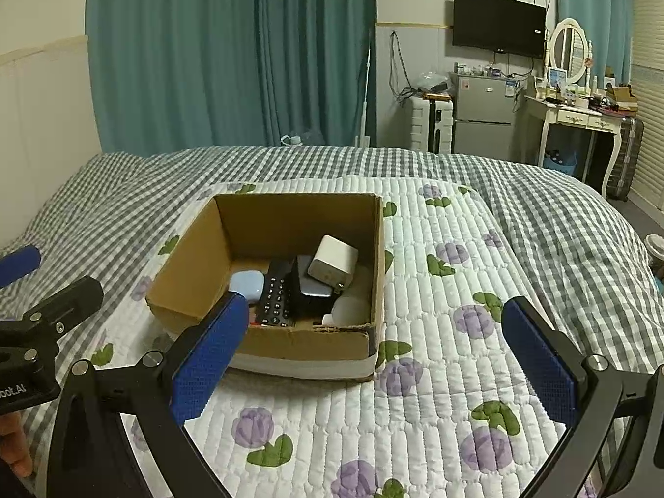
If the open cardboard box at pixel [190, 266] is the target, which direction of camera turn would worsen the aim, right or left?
Right.
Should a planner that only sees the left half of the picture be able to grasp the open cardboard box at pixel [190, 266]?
Yes.
